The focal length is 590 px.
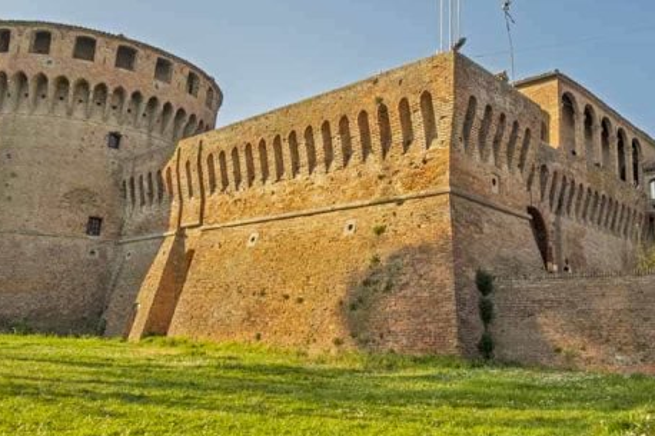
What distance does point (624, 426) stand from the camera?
5782mm

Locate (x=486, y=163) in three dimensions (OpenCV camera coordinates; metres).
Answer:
(5.28, -1.80, 19.12)

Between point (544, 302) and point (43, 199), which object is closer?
point (544, 302)

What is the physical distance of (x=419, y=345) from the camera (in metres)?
16.2

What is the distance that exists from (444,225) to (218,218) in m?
11.6

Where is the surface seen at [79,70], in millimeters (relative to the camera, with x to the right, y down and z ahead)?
(-12227, -7345, 30635)

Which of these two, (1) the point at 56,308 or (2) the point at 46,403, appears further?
(1) the point at 56,308

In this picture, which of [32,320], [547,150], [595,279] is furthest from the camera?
[32,320]

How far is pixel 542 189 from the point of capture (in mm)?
22499

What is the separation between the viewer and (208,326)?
23.1 m

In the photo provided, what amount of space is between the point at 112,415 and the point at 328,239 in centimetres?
1228

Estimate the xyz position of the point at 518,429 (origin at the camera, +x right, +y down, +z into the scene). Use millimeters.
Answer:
(2426, 2678, 7362)

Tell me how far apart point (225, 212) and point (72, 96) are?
11639mm

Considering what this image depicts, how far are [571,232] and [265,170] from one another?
502 inches

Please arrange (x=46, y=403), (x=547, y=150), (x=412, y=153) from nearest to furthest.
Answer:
(x=46, y=403), (x=412, y=153), (x=547, y=150)

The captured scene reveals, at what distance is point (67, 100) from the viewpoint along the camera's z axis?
30.9 metres

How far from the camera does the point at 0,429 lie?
7.62 m

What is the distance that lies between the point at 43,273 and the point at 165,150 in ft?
26.7

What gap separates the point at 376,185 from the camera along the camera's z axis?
19493 mm

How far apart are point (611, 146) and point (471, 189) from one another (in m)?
15.6

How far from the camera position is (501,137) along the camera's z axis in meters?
19.7

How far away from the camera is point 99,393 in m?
10.6

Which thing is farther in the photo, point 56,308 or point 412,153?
point 56,308
